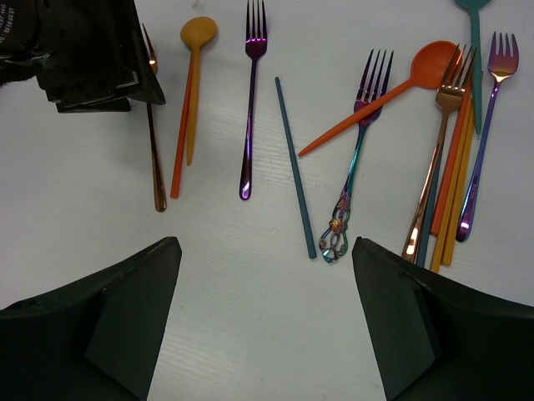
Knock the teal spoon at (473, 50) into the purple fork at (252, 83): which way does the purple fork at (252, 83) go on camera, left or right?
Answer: left
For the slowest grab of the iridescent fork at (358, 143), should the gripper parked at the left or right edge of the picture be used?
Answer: left
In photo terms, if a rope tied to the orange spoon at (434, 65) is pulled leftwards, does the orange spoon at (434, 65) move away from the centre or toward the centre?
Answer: toward the centre
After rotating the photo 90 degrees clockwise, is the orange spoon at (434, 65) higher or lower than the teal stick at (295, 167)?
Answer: lower
